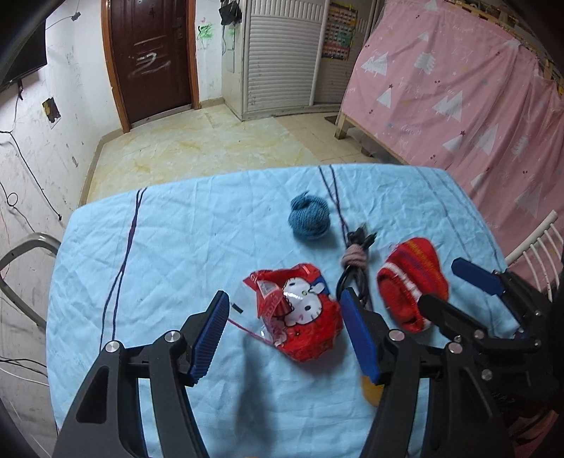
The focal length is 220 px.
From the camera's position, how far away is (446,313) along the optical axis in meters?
0.102

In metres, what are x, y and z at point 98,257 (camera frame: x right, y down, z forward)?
(-0.173, 0.016, 0.147)

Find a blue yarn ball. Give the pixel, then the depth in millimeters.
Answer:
(310, 218), 167 millimeters

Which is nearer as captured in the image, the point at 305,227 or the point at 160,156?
the point at 305,227

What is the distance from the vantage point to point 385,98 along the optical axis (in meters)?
1.137

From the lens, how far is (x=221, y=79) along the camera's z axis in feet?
5.826

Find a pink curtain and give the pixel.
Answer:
(458, 99)

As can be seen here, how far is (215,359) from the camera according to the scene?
0.122 m

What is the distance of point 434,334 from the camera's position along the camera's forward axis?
0.140 meters

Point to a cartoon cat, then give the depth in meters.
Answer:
(300,317), 0.120 meters

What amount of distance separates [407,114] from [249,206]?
4.747 ft

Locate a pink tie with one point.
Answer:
(356, 261)

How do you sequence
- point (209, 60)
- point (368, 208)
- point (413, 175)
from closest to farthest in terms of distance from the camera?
point (368, 208)
point (413, 175)
point (209, 60)

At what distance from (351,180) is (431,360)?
0.209m

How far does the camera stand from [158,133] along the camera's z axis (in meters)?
1.615

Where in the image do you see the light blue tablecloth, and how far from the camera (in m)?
[176, 254], 0.162 m

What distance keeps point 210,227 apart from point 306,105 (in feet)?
7.330

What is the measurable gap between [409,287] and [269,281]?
0.108m

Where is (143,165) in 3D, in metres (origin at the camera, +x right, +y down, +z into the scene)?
(-1.082, -0.577, 1.345)

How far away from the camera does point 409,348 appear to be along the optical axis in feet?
0.210

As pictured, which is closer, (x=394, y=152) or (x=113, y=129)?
(x=394, y=152)

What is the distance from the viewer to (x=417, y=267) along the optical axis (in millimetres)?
149
